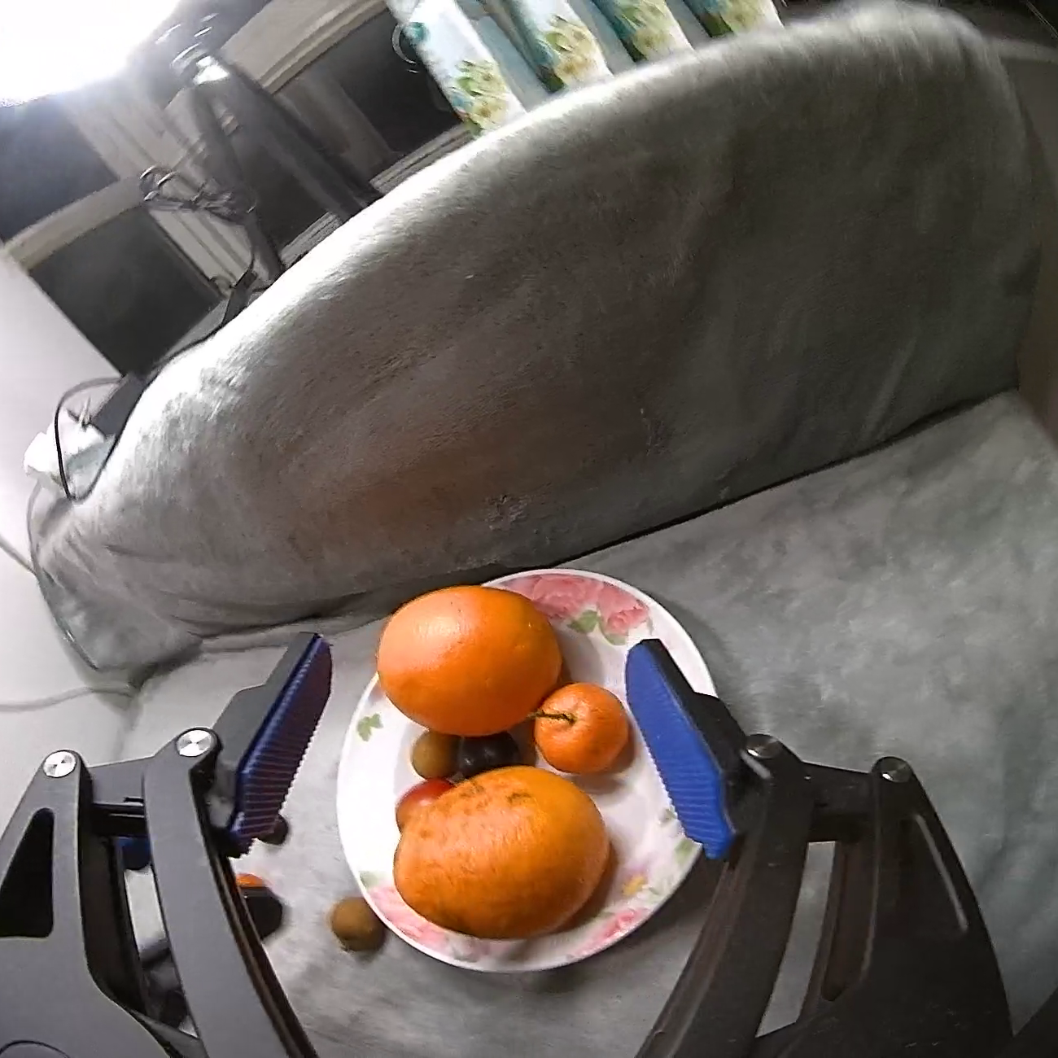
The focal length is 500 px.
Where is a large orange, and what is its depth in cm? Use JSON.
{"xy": [463, 659], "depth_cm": 18.1}
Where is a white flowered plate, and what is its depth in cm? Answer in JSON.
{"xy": [599, 615], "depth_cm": 21.0}
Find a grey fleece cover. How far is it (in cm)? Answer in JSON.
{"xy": [725, 266], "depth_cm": 14.7}
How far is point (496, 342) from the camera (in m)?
0.181
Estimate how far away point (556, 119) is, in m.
0.128
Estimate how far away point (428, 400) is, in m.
0.200
